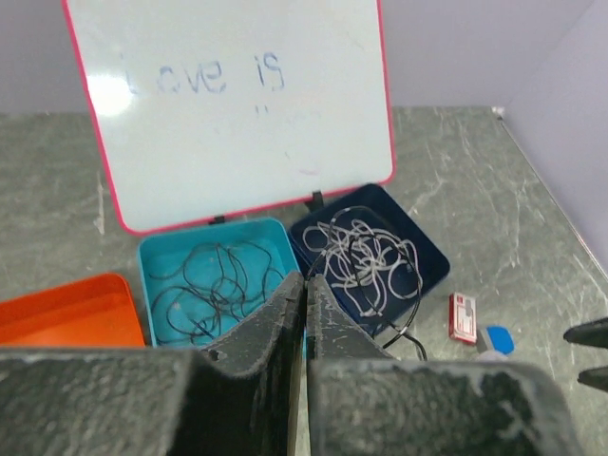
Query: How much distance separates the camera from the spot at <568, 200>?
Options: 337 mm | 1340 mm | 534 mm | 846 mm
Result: 846 mm
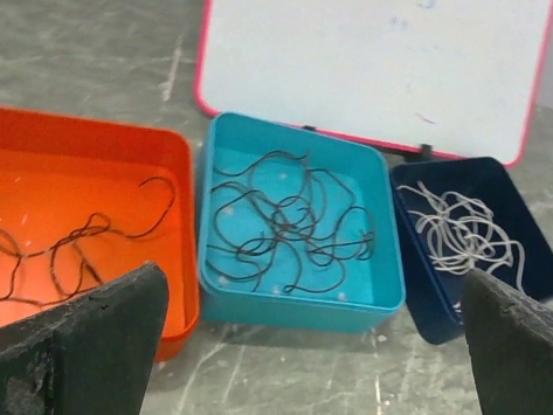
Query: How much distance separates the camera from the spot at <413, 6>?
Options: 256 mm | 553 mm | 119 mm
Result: 553 mm
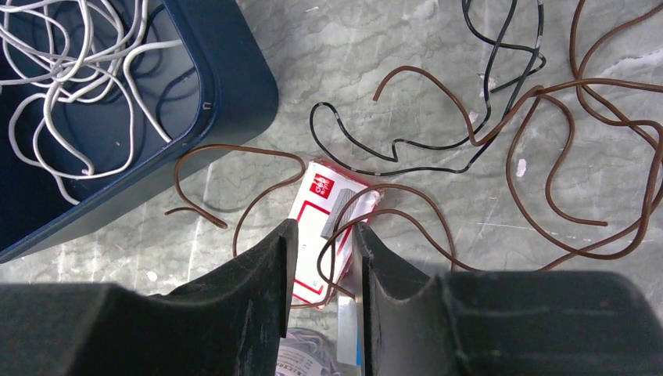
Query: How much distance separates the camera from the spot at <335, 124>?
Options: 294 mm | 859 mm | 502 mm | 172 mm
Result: 172 mm
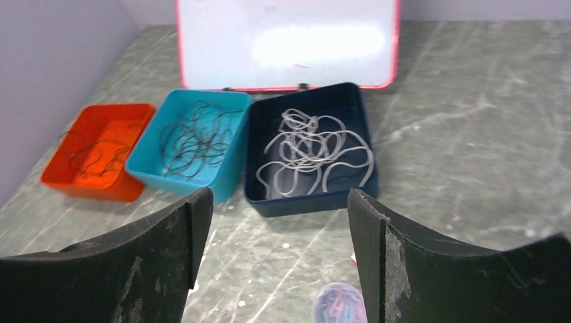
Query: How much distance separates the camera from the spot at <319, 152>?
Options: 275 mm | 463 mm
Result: 463 mm
